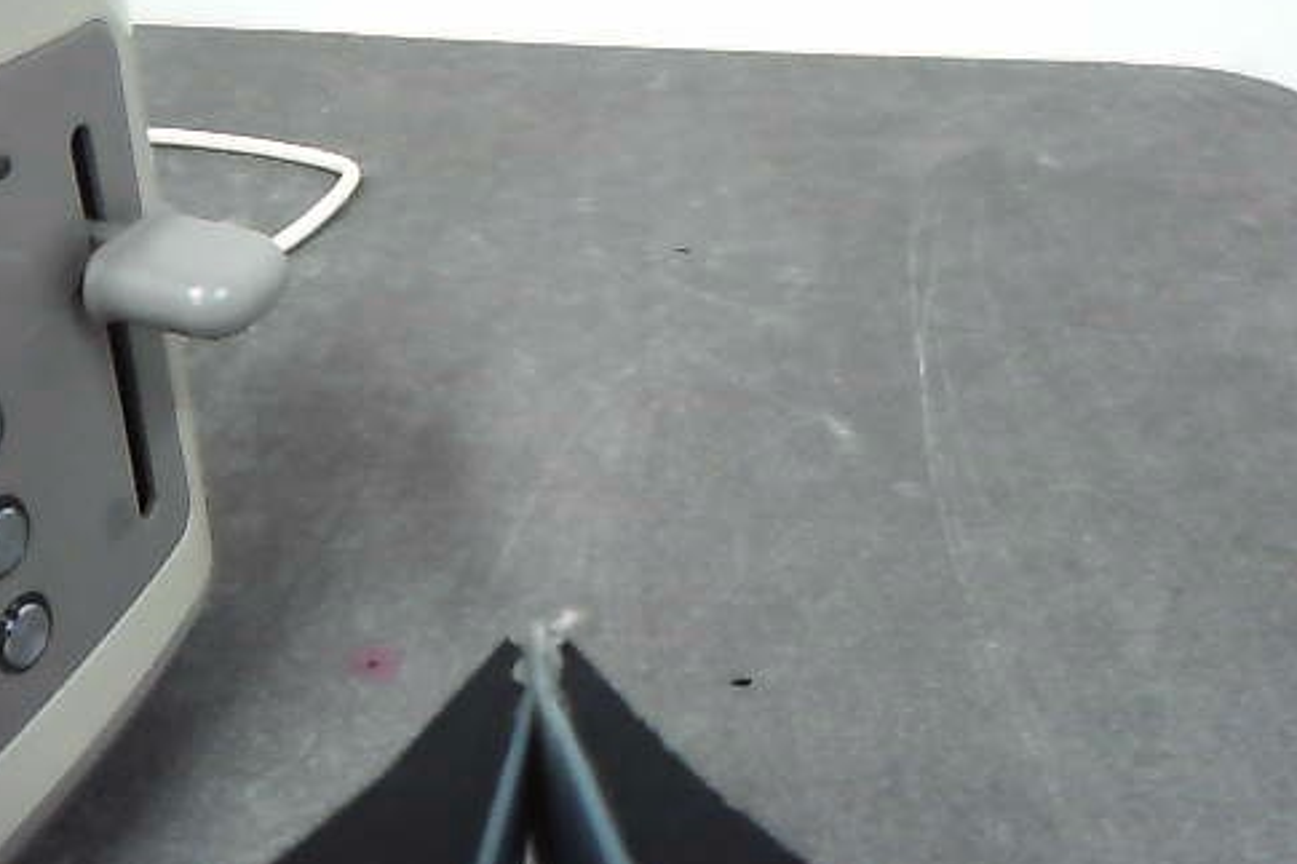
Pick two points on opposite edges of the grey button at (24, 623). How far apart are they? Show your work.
Real size ≈ 1.3 cm
Endpoints: (18, 668), (28, 594)
Size in the image = √((28 - 18)² + (668 - 594)²) = 75 px
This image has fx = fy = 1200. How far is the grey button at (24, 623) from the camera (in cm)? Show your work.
Distance = focal length × real size / size in the image = 1200 × 1.3 / 75 = 20.8 cm
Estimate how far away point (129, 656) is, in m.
0.243
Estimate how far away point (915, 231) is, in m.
0.516
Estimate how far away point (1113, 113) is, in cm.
65.7
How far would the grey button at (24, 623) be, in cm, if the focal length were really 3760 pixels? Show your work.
Distance = focal length × real size / size in the image = 3760 × 1.3 / 75 = 65.2 cm
